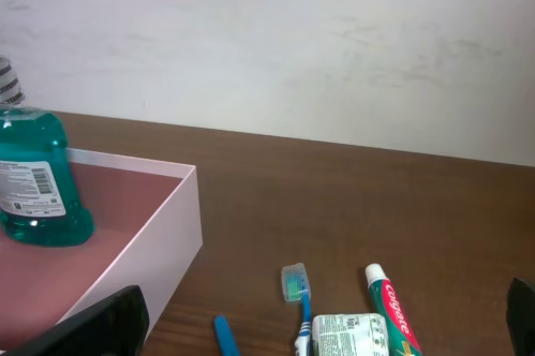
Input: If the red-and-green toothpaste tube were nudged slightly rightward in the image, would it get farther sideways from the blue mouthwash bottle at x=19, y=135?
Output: Yes
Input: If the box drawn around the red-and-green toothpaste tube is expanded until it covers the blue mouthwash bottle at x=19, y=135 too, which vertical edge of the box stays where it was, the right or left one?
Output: Right
